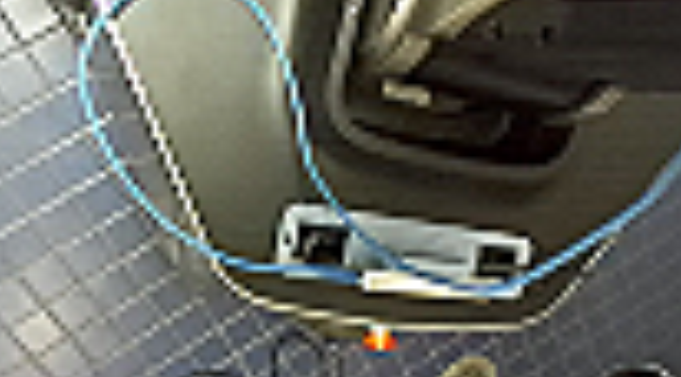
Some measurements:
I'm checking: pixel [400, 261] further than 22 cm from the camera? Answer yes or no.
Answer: Yes.
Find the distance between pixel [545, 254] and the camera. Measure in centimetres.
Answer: 50.5 cm or so.
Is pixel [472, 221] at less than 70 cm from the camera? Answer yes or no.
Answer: Yes.
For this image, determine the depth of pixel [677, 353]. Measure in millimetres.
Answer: Pixel [677, 353] sits about 1121 mm away.
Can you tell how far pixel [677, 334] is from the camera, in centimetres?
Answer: About 110.5 cm from the camera.
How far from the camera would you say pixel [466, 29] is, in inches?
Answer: Somewhere near 13.8 in.
